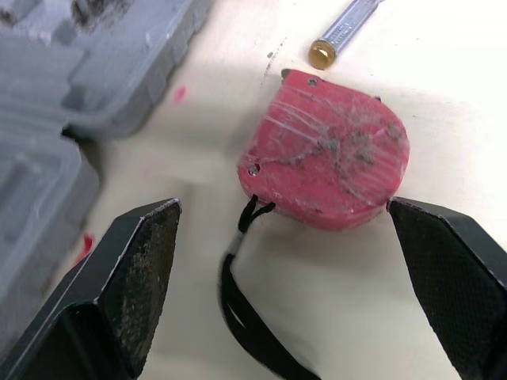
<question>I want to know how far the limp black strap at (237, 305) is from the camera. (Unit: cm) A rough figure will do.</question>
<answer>10 centimetres</answer>
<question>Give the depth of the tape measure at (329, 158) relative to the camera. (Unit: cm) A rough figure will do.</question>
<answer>11 centimetres</answer>
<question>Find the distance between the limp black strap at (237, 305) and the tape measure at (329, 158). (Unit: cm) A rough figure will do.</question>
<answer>6 centimetres</answer>
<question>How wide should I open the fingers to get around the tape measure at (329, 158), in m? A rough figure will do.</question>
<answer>0.05 metres</answer>
